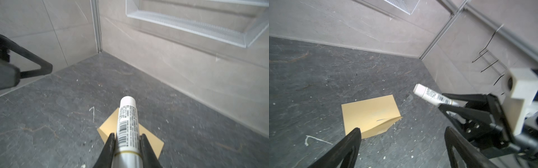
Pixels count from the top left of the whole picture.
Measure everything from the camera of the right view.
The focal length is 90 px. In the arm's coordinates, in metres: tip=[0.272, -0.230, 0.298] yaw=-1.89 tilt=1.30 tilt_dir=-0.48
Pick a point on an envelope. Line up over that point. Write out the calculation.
Envelope: pixel (369, 113)
Where the gripper would land: (354, 165)
Offset right in the picture ≈ 0.005 m
Offset up in the picture ≈ 0.147 m
Picture right, in the arm's axes = (cos(yaw), sin(yaw)) = (cos(-1.89), sin(-1.89)) = (-0.314, -0.949)
Picture up, in the arm's axes = (-sin(yaw), cos(yaw)) = (0.949, -0.314)
Move = offset right × picture right + offset up × picture up = 0.005 × (-0.314, -0.949) + 0.147 × (0.949, -0.314) = (0.138, -0.051) m
Goal = tip + move = (0.272, -0.230) + (0.138, -0.051) = (0.410, -0.281) m
Distance to move = √(0.138² + (-0.051)²) = 0.147 m
Lined up before the move (within 0.02 m)? 0.147 ≥ 0.02, so no
